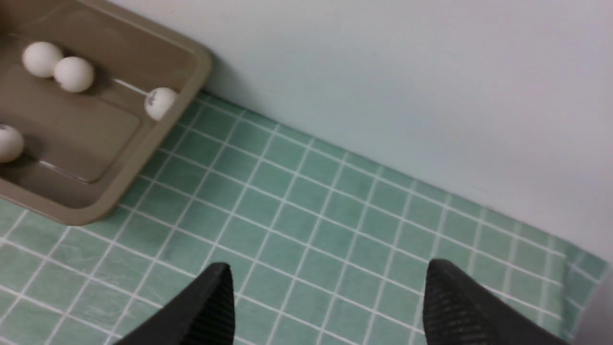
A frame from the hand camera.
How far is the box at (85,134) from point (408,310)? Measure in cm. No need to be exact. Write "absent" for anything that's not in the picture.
42 cm.

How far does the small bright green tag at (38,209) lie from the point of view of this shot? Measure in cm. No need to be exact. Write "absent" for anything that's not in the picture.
absent

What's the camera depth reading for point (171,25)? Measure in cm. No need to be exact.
48 cm.

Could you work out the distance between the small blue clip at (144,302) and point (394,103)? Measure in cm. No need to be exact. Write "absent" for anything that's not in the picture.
absent

